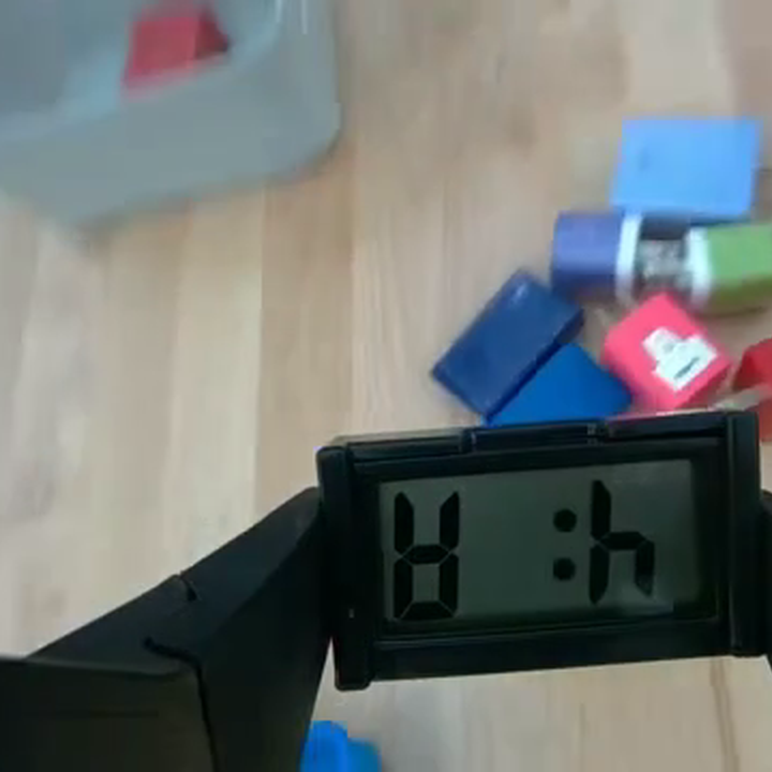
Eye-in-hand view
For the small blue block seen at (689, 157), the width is 55mm.
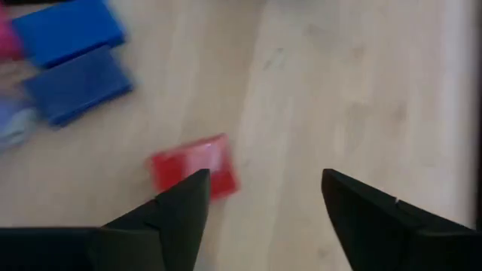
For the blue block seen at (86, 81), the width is 32mm.
